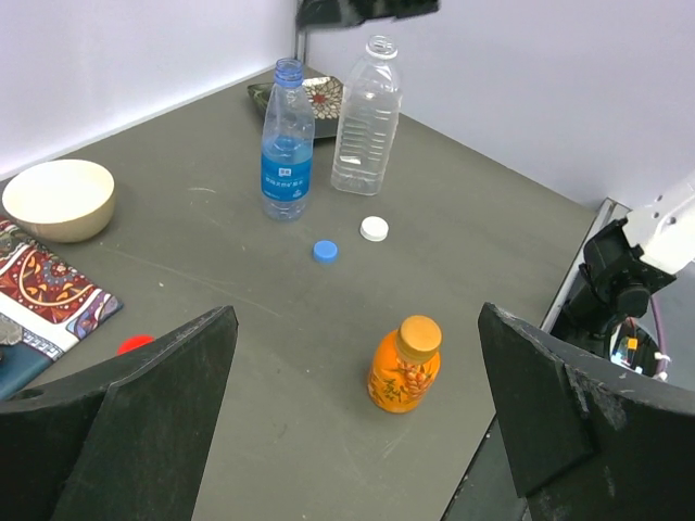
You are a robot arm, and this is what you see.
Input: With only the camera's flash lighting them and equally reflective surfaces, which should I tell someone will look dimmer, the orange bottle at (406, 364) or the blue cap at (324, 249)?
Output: The blue cap.
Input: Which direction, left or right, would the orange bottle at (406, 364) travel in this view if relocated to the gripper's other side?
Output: Left.
